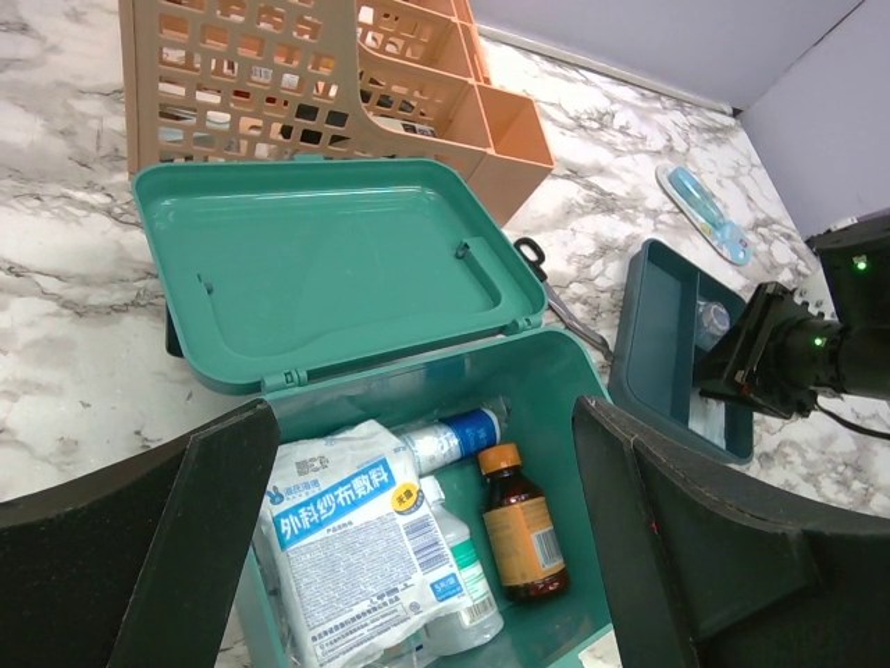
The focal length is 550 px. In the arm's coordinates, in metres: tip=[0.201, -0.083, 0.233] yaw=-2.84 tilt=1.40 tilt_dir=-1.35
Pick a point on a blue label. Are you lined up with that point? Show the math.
Blue label: at (348, 494)
Spot straight below the gripper: (307, 514)
Offset right in the image ≈ 0.020 m
Offset up in the image ≈ 0.011 m
Image right, in the arm's axes = (cos(yaw), sin(yaw)) = (cos(-2.84), sin(-2.84)) = (-0.955, -0.297)
Image up, in the arm's axes = (-sin(yaw), cos(yaw)) = (0.297, -0.955)
Move = offset right × image right + offset up × image up = 0.020 × (-0.955, -0.297) + 0.011 × (0.297, -0.955) = (-0.016, -0.016) m
New position = tip + move = (0.201, -0.083) + (-0.016, -0.016) = (0.185, -0.099) m
Length of the move = √((-0.016)² + (-0.016)²) = 0.023 m
Lined up (within 0.02 m)? 0.023 ≥ 0.02, so no
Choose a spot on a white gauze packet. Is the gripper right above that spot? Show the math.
White gauze packet: at (366, 567)
Spot straight below the gripper: (307, 514)
Offset right in the image ≈ 0.031 m
Offset up in the image ≈ -0.023 m
Image right, in the arm's axes = (cos(yaw), sin(yaw)) = (cos(-2.84), sin(-2.84)) = (-0.955, -0.297)
Image up, in the arm's axes = (-sin(yaw), cos(yaw)) = (0.297, -0.955)
Move = offset right × image right + offset up × image up = 0.031 × (-0.955, -0.297) + (-0.023) × (0.297, -0.955) = (-0.036, 0.013) m
New position = tip + move = (0.201, -0.083) + (-0.036, 0.013) = (0.165, -0.070) m
Length of the move = √((-0.036)² + 0.013²) = 0.038 m
Lined up (within 0.02 m)? 0.038 ≥ 0.02, so no
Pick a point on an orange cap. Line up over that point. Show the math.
Orange cap: at (498, 458)
Spot straight below the gripper: (307, 514)
Offset right in the image ≈ 0.134 m
Offset up in the image ≈ 0.056 m
Image right, in the arm's axes = (cos(yaw), sin(yaw)) = (cos(-2.84), sin(-2.84)) = (-0.955, -0.297)
Image up, in the arm's axes = (-sin(yaw), cos(yaw)) = (0.297, -0.955)
Move = offset right × image right + offset up × image up = 0.134 × (-0.955, -0.297) + 0.056 × (0.297, -0.955) = (-0.111, -0.093) m
New position = tip + move = (0.201, -0.083) + (-0.111, -0.093) = (0.090, -0.176) m
Length of the move = √((-0.111)² + (-0.093)²) = 0.145 m
Lined up to begin with (within 0.02 m)? 0.145 ≥ 0.02, so no
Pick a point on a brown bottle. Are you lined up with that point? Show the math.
Brown bottle: at (533, 571)
Spot straight below the gripper: (307, 514)
Offset right in the image ≈ 0.151 m
Offset up in the image ≈ -0.018 m
Image right, in the arm's axes = (cos(yaw), sin(yaw)) = (cos(-2.84), sin(-2.84)) = (-0.955, -0.297)
Image up, in the arm's axes = (-sin(yaw), cos(yaw)) = (0.297, -0.955)
Move = offset right × image right + offset up × image up = 0.151 × (-0.955, -0.297) + (-0.018) × (0.297, -0.955) = (-0.150, -0.028) m
New position = tip + move = (0.201, -0.083) + (-0.150, -0.028) = (0.051, -0.111) m
Length of the move = √((-0.150)² + (-0.028)²) = 0.153 m
Lined up (within 0.02 m)? 0.153 ≥ 0.02, so no
